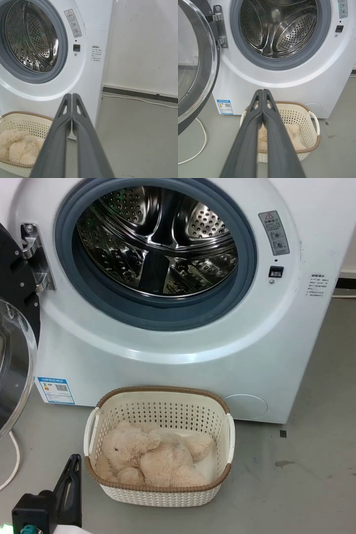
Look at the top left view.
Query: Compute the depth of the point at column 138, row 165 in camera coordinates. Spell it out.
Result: Sixty-one centimetres.
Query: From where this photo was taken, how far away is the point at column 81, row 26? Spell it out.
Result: Thirty-nine centimetres.
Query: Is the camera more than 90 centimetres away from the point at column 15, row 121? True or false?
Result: False.
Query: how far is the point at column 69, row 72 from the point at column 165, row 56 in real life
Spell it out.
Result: Seventy-one centimetres.
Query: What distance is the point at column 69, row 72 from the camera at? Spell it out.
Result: Forty-seven centimetres.
